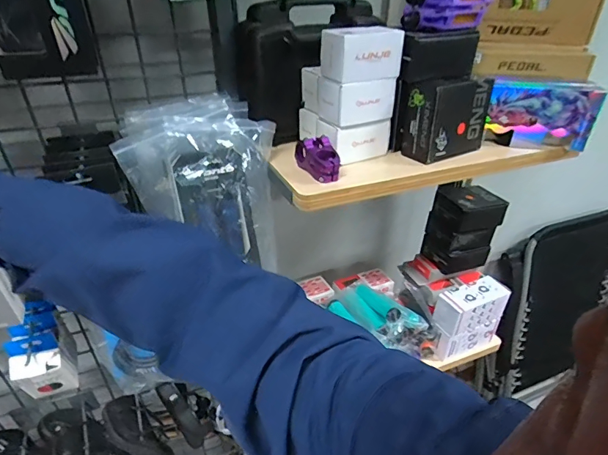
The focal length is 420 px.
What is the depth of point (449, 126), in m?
0.628
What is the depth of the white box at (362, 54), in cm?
60.3
